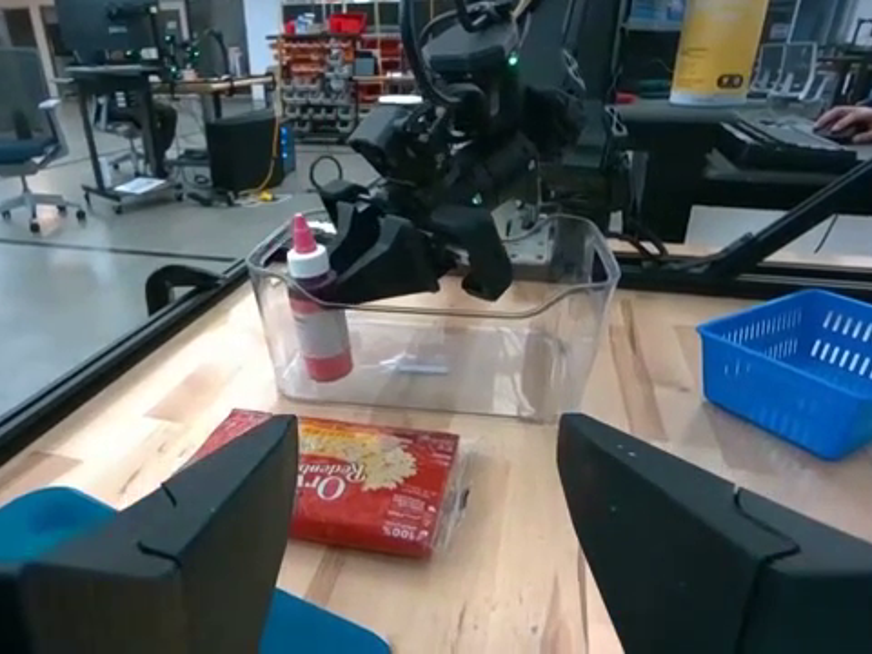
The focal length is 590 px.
lateral move to align with the small bottle = left by 4.8 centimetres
sideways alignment to the red food packet = left by 1.0 centimetres
the red food packet approach depth from the gripper tips = 19.0 centimetres
Up or down in image to aim the fingers at the red food packet = down
